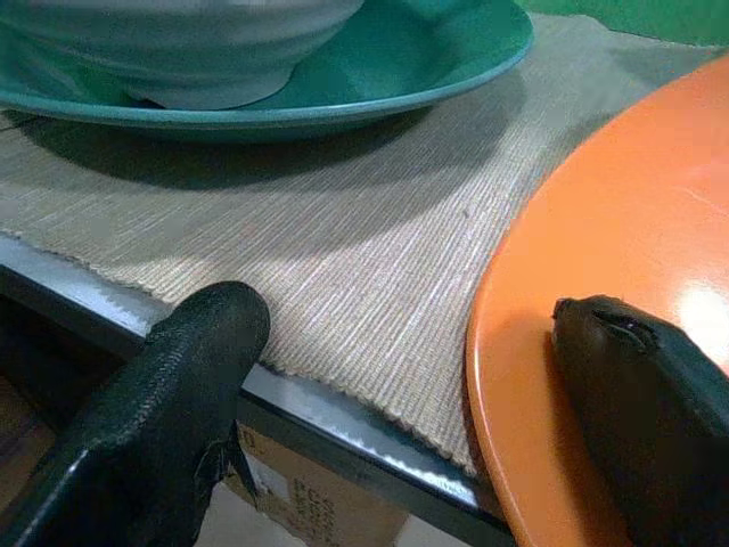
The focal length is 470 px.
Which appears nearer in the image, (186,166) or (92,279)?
(92,279)

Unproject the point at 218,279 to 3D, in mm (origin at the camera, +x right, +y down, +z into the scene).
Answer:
(-37, 2, 113)

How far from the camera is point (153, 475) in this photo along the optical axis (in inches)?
2.38

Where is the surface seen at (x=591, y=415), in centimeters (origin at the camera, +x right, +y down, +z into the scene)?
(4.1, 2.6, 8.4)

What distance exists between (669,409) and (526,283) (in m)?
0.047

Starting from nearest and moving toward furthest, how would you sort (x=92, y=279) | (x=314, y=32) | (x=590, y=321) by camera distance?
(x=590, y=321), (x=92, y=279), (x=314, y=32)

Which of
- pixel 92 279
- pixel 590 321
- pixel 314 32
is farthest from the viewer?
pixel 314 32

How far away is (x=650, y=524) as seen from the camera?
0.068 metres

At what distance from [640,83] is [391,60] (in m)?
0.119

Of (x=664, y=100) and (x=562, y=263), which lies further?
(x=664, y=100)

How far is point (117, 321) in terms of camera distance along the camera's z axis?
0.104 meters

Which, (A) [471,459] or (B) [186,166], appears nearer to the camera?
(A) [471,459]

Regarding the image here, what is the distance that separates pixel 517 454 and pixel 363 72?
6.70 inches

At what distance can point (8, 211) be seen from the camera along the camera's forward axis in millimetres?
122

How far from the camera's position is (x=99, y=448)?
5.5 cm

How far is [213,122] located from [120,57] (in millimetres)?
42

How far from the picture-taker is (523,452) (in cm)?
8.2

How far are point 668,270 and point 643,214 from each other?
1.8cm

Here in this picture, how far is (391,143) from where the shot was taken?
0.164 metres

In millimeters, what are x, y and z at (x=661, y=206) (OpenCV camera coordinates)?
(83, -19, 130)

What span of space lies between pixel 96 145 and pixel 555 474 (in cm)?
15.7

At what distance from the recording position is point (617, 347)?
0.250 ft

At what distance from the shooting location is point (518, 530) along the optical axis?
73 millimetres
